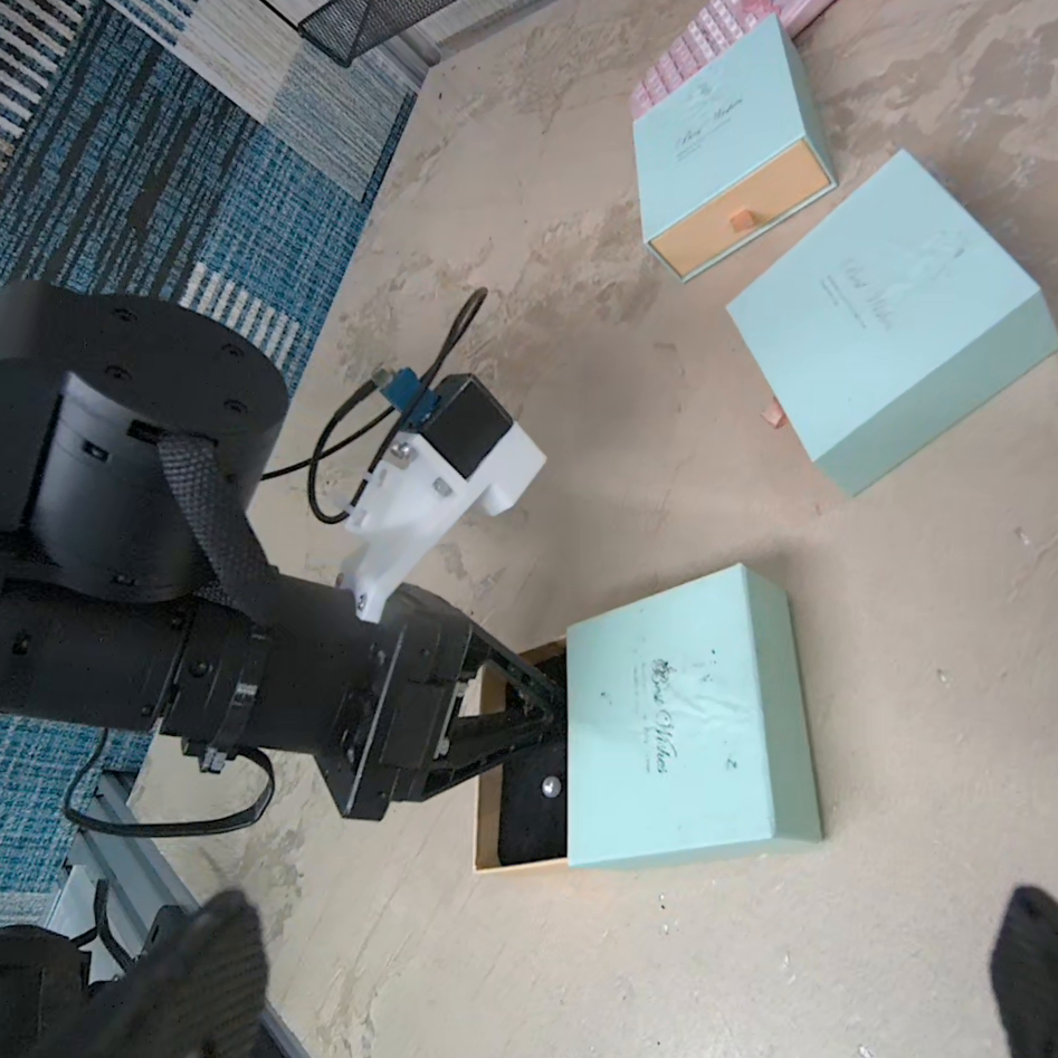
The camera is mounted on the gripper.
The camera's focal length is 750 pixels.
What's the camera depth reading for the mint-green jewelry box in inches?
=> 11.2
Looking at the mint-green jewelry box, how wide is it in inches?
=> 3.8
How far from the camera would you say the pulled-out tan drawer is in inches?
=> 13.6
